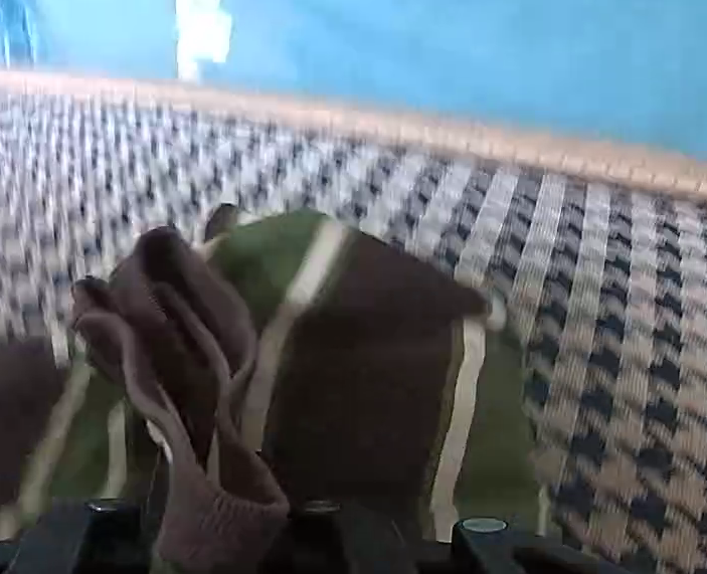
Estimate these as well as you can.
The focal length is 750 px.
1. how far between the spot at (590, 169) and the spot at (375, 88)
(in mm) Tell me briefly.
About 138 mm apart.
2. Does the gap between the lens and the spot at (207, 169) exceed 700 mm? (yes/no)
No
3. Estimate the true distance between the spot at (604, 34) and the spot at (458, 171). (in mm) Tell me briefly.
Around 122 mm.
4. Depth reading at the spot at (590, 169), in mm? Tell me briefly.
It's roughly 396 mm from the lens.
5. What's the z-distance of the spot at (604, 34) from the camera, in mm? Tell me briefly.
The spot at (604, 34) sits about 397 mm away.
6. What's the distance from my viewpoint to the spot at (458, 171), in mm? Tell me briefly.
The camera is 395 mm from the spot at (458, 171).
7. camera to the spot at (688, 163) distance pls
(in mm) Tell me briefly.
Its depth is about 397 mm.
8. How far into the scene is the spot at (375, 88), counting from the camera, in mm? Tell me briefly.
Somewhere near 443 mm.
